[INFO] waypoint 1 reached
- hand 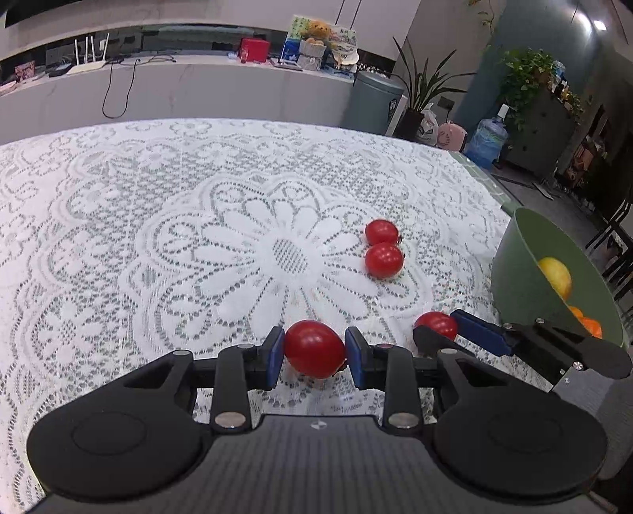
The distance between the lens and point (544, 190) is 256 centimeters.
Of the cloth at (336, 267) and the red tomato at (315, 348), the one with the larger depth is the cloth.
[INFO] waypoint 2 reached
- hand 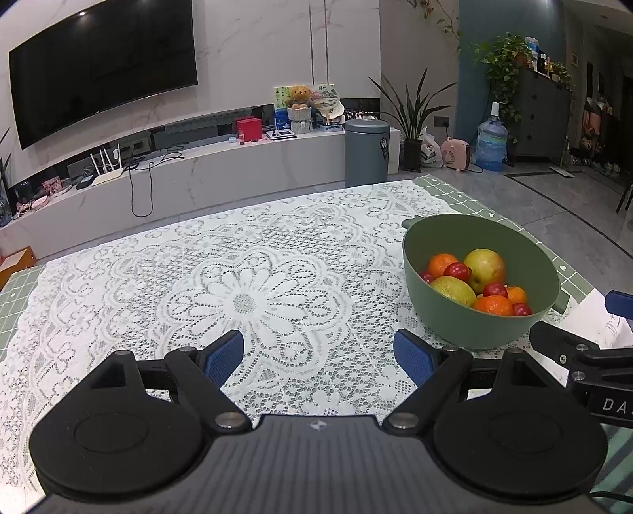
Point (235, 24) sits 124 centimeters from the camera.
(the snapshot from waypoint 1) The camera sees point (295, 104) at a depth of 139 centimeters.
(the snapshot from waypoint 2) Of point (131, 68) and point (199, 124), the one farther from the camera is point (199, 124).
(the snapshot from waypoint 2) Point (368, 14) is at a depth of 143 centimeters.
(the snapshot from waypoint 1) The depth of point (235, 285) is 21 centimeters.
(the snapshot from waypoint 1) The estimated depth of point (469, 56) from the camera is 162 centimeters.
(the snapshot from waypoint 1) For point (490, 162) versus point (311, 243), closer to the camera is point (311, 243).
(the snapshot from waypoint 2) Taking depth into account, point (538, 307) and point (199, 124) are 187 centimeters apart.
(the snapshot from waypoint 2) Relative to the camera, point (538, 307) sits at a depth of 27 centimeters.
